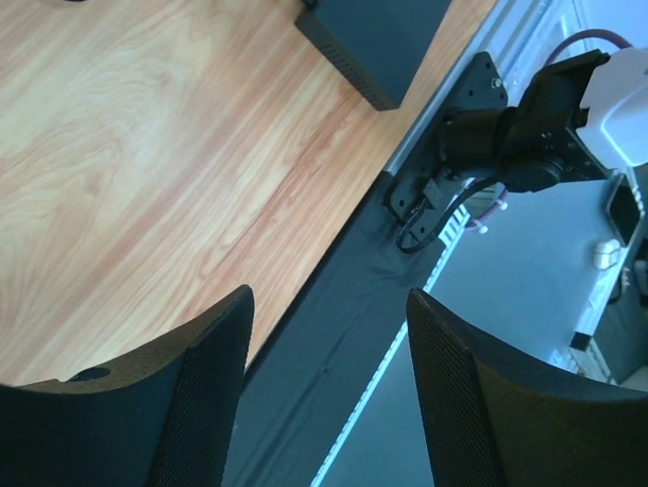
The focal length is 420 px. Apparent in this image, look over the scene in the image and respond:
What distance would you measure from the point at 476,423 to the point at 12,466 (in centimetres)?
7.2

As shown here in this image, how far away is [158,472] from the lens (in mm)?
71

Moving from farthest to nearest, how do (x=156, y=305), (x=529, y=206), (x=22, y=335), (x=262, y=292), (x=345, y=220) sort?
(x=529, y=206), (x=345, y=220), (x=262, y=292), (x=156, y=305), (x=22, y=335)

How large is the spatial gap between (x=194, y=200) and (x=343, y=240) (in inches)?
5.13

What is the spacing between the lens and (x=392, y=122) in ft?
1.197

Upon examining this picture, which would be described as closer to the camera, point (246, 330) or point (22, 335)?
point (246, 330)

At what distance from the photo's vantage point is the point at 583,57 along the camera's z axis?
0.912 ft

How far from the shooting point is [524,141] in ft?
0.976

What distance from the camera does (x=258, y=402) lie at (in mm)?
321

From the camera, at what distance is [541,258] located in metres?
0.561

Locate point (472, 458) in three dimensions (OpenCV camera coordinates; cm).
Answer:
(2.9, 4.2, 8.0)

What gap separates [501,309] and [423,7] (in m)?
0.362

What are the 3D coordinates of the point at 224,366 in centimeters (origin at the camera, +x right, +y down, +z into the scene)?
(-2.6, 3.3, 11.0)

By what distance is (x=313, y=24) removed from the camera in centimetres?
28.2

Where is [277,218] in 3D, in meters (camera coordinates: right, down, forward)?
(-0.034, -0.019, 0.310)

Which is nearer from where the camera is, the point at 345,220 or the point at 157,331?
the point at 157,331

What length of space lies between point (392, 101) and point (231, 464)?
12.09 inches

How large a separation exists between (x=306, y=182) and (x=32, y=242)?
0.179 meters

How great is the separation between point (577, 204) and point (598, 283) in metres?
0.184

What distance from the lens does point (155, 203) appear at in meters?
0.256

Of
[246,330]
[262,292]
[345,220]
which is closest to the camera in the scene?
[246,330]

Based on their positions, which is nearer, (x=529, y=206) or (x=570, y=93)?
(x=570, y=93)

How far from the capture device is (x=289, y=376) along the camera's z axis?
0.334 metres
